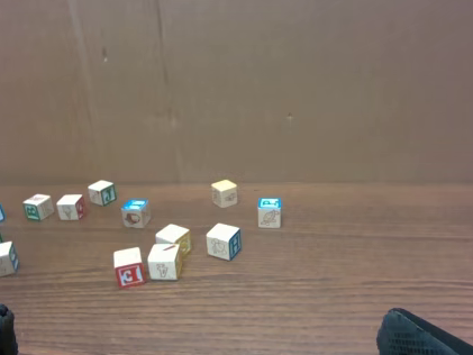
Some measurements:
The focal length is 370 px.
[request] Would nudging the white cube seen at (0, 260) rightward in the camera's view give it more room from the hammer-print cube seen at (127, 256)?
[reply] no
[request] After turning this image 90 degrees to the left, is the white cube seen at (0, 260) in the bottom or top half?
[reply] bottom
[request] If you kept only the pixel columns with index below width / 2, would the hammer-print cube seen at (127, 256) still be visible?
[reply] yes
